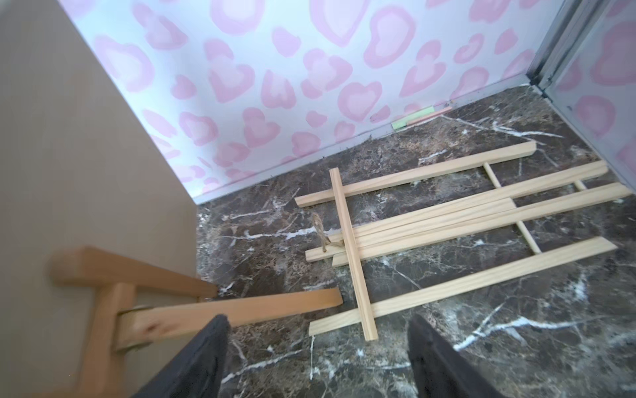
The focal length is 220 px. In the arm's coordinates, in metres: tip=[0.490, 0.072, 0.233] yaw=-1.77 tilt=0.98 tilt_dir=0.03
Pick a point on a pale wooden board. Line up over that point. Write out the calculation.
Pale wooden board: at (577, 247)
Going straight down, the gripper lands at: (369, 325)
Offset right in the picture ≈ 0.228 m
Offset up in the picture ≈ 0.073 m
Picture right, in the arm's axes = (cos(yaw), sin(yaw)) = (cos(-1.77), sin(-1.77)) = (-0.198, -0.980)
Picture up, in the arm's axes = (-sin(yaw), cos(yaw)) = (0.980, -0.198)
Move = offset right · picture right + offset up · picture up = 0.228 · (-0.198, -0.980) + 0.073 · (0.980, -0.198) = (0.026, -0.238) m
Goal = tip + move = (0.490, 0.072) + (0.026, -0.238) = (0.516, -0.166) m
Distance to move = √(0.026² + (-0.238)²) = 0.239 m
Lined up before the move (within 0.02 m)? 0.239 ≥ 0.02, so no
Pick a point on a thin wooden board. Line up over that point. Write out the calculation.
Thin wooden board: at (164, 322)
Going straight down, the gripper lands at: (369, 325)
Offset right in the picture ≈ -0.125 m
Offset up in the picture ≈ 0.000 m
Picture right, in the arm's axes = (cos(yaw), sin(yaw)) = (cos(-1.77), sin(-1.77)) = (-0.198, -0.980)
Picture up, in the arm's axes = (-sin(yaw), cos(yaw)) = (0.980, -0.198)
Move = offset right · picture right + offset up · picture up = -0.125 · (-0.198, -0.980) + 0.000 · (0.980, -0.198) = (0.025, 0.122) m
Goal = tip + move = (0.490, 0.072) + (0.025, 0.122) = (0.515, 0.194) m
Distance to move = √(0.025² + 0.122²) = 0.125 m
Lined up before the move (within 0.02 m)? 0.125 ≥ 0.02, so no
